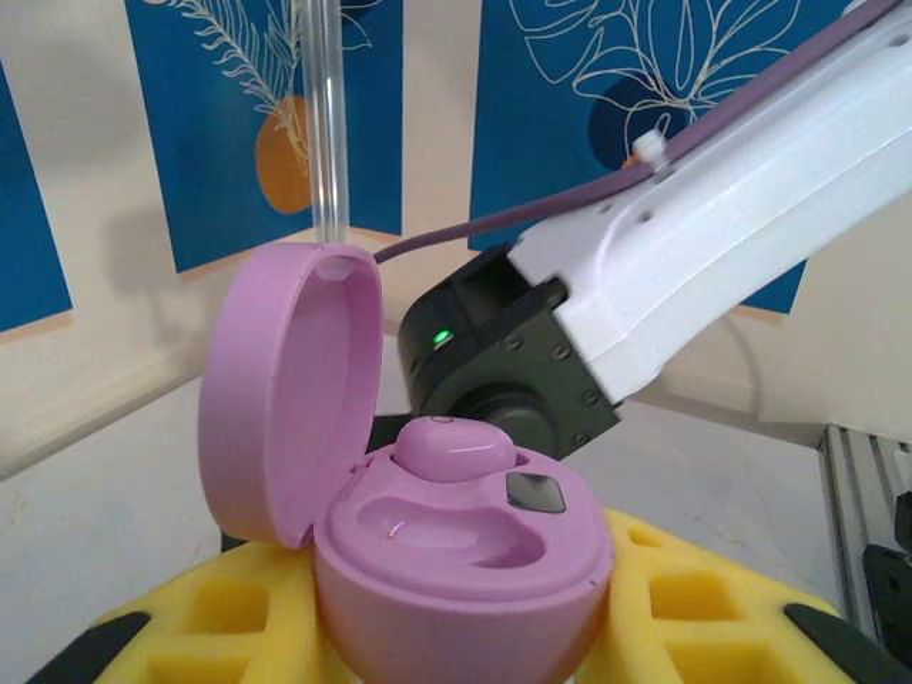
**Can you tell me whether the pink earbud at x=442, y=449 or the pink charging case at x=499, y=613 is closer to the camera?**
pink charging case

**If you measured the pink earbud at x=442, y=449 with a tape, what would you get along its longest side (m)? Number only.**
0.020

